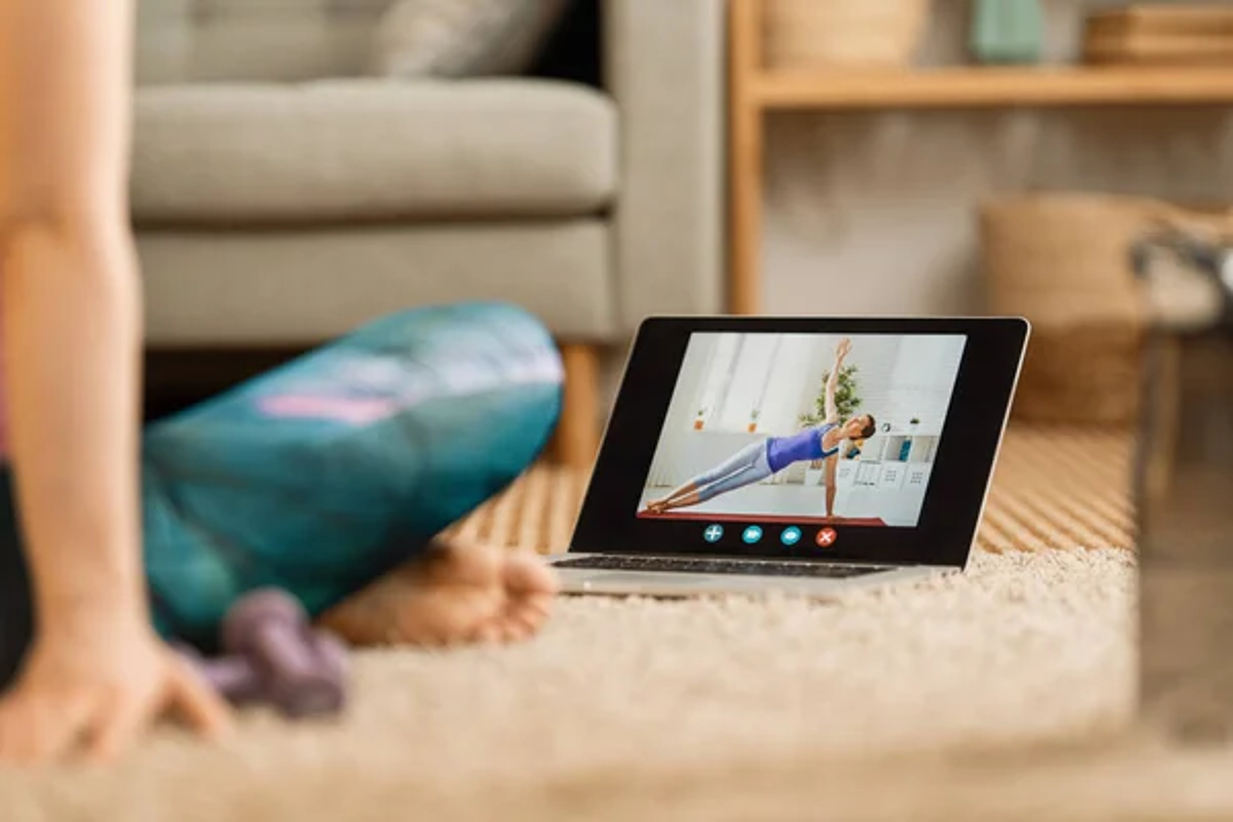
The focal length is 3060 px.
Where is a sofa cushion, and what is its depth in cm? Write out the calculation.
Pixel: (370, 153)
Edge pixels: (136, 157), (613, 148)
Size in pixels = √((613 - 136)² + (157 - 148)²) = 477 px
Actual size ≈ 54.6 cm
Depth = focal length · actual size / size in pixels = 3060 · 54.6 / 477 = 350.3 cm
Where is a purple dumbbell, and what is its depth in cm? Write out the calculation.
Pixel: (278, 658)
Edge pixels: (222, 633), (346, 689)
Size in pixels = √((346 - 222)² + (689 - 633)²) = 136 px
Actual size ≈ 8.6 cm
Depth = focal length · actual size / size in pixels = 3060 · 8.6 / 136 = 193.5 cm
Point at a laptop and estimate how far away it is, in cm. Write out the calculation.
Pixel: (794, 457)
Edge pixels: (547, 559), (1012, 399)
Size in pixels = √((1012 - 547)² + (559 - 399)²) = 492 px
Actual size ≈ 40.2 cm
Depth = focal length · actual size / size in pixels = 3060 · 40.2 / 492 = 250.0 cm
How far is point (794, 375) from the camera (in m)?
2.546
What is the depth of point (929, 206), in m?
4.506
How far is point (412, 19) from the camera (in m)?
3.823
